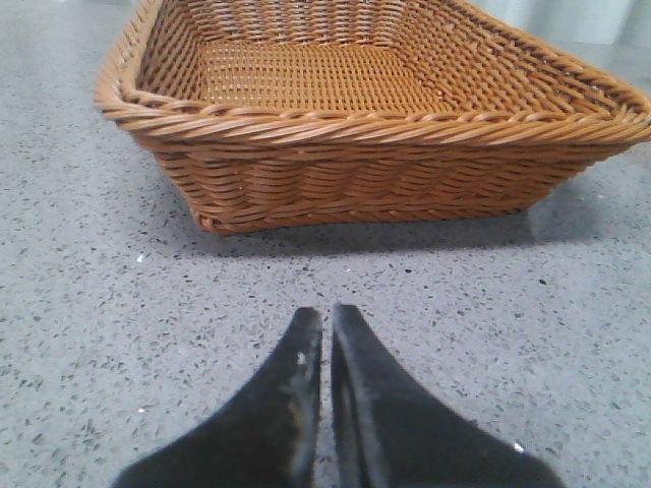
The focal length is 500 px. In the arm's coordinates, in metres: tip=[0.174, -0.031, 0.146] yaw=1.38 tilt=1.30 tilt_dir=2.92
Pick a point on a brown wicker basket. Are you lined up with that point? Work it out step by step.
Brown wicker basket: pixel (366, 173)
Going straight down, the gripper lands at: (303, 463)
Error right in the image ≈ 0.019 m
Error up in the image ≈ 0.106 m
Image right, in the arm's axes = (cos(yaw), sin(yaw)) = (cos(1.38), sin(1.38)) = (0.190, 0.982)
Image up, in the arm's axes = (-sin(yaw), cos(yaw)) = (-0.982, 0.190)
Move = error right * image right + error up * image up = 0.019 * (0.190, 0.982) + 0.106 * (-0.982, 0.190) = (-0.100, 0.039) m
New position = tip + move = (0.174, -0.031) + (-0.100, 0.039) = (0.074, 0.008) m
Distance to move = sqrt((-0.100)^2 + 0.039^2) = 0.107 m
Lined up (within 0.02 m)? 0.107 >= 0.02, so no
